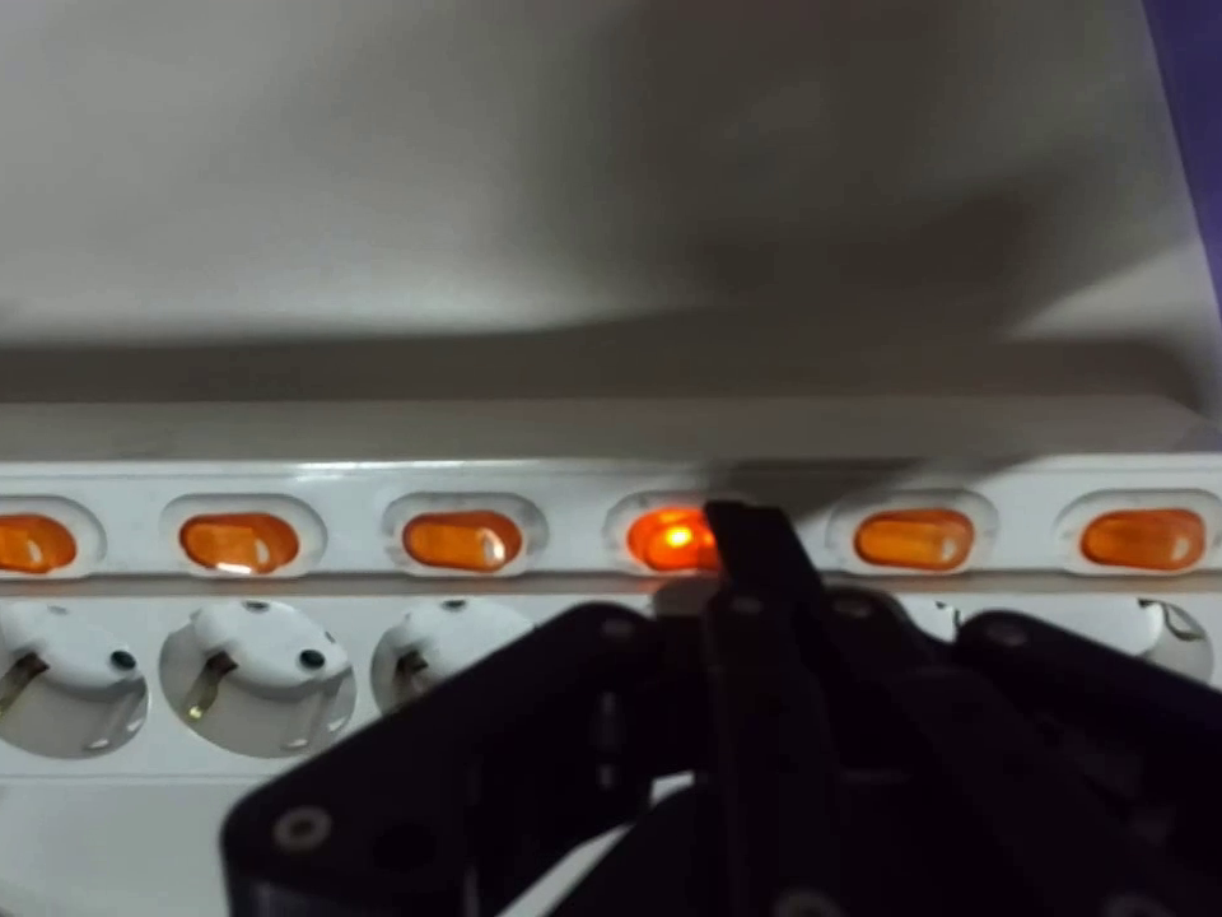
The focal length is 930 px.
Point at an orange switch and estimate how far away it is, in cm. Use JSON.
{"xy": [238, 543], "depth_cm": 17.3}
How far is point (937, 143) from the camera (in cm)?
17.6
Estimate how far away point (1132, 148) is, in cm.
17.7
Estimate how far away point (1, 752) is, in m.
0.193
